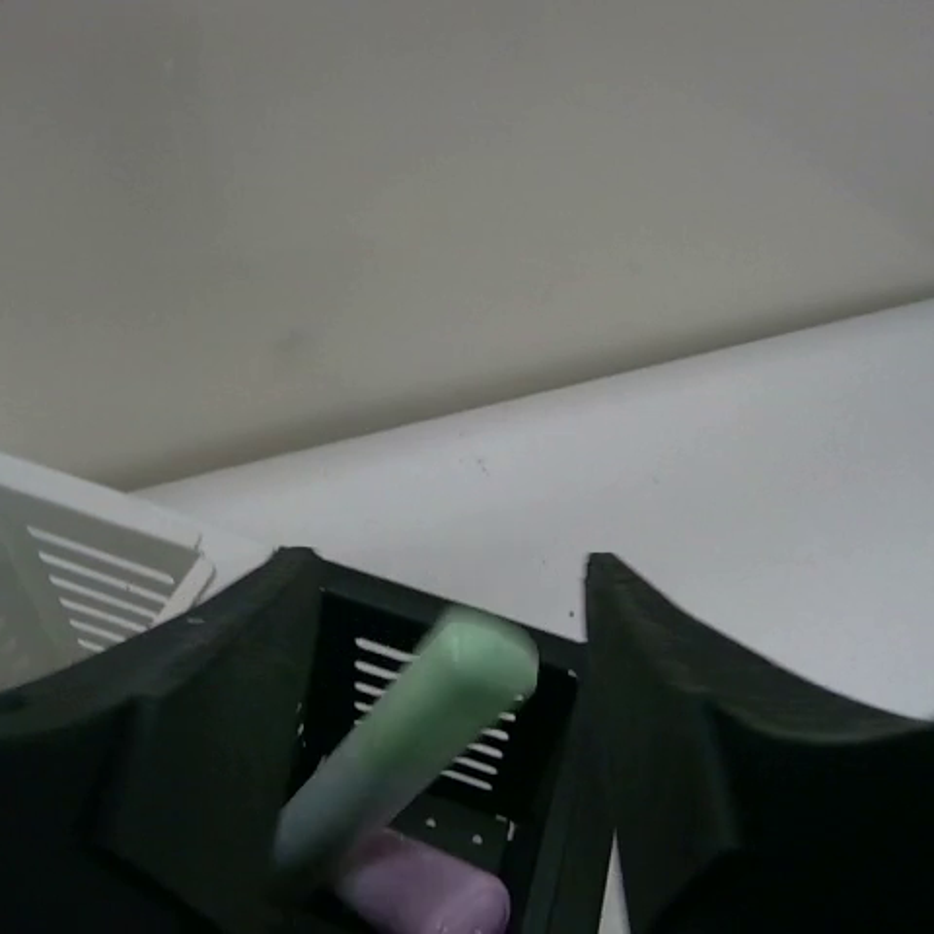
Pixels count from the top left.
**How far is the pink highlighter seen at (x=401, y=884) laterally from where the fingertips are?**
left 1.1 centimeters

